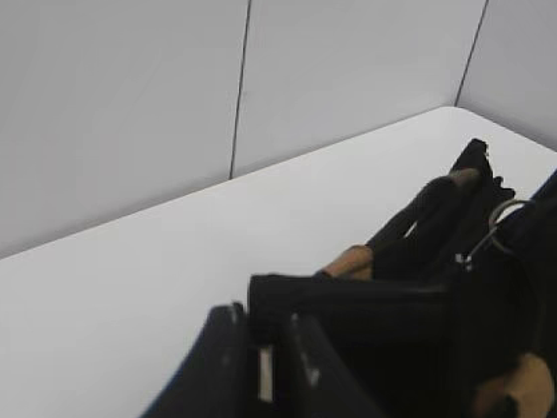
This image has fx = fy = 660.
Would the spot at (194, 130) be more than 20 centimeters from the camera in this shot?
Yes.

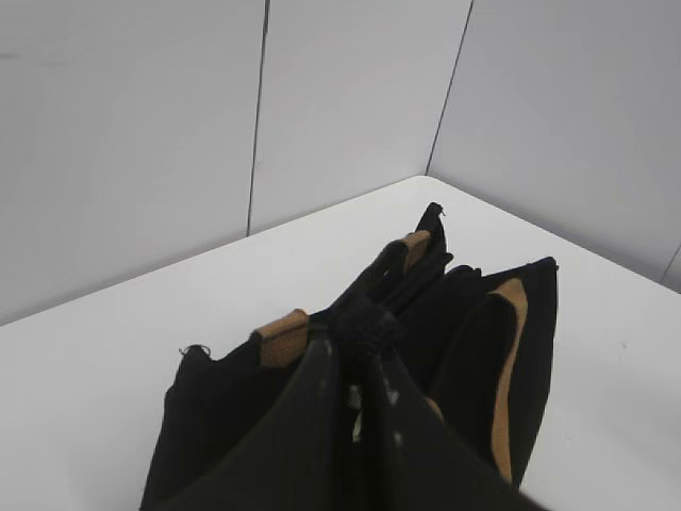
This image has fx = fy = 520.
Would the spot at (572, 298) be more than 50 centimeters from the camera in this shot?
Yes.

